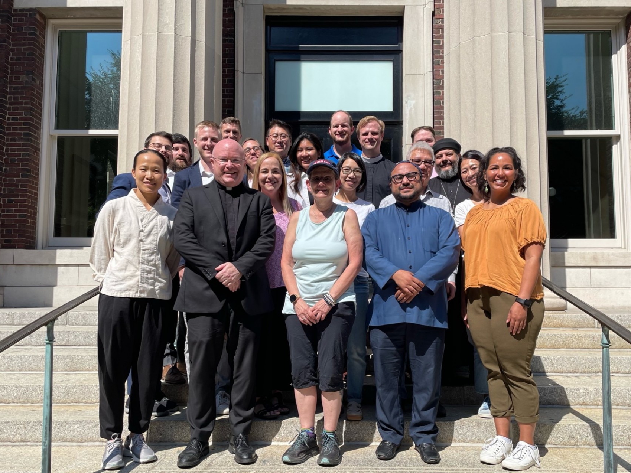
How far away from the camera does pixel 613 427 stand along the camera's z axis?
406cm

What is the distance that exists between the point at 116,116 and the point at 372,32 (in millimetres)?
3978

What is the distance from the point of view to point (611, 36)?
842 centimetres

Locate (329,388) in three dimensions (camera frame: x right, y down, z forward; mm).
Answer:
(90, 988, 3704)

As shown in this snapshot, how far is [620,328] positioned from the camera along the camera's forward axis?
3467 mm

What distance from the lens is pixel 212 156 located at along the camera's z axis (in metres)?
3.98

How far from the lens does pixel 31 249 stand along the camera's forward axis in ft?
26.4

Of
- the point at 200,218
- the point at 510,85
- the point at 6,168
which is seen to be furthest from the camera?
the point at 6,168

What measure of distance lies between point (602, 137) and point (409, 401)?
592 cm

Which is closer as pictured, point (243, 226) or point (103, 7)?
point (243, 226)

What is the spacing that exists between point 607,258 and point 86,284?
22.9 feet

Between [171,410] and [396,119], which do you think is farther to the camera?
[396,119]

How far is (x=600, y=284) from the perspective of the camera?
756 cm

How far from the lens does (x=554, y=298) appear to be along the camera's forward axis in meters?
6.34

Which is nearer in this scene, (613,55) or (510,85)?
(510,85)

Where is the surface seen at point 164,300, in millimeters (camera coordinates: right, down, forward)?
(-1034, 441, 3912)

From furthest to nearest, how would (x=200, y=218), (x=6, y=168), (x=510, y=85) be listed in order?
(x=6, y=168)
(x=510, y=85)
(x=200, y=218)

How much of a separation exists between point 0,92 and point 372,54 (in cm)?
529

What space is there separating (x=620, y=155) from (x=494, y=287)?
572 centimetres

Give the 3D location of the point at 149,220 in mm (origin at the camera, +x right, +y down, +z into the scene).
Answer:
(-1134, -108, 3908)

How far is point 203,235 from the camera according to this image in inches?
151

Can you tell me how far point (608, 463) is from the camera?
339 centimetres

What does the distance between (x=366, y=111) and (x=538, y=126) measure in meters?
2.52
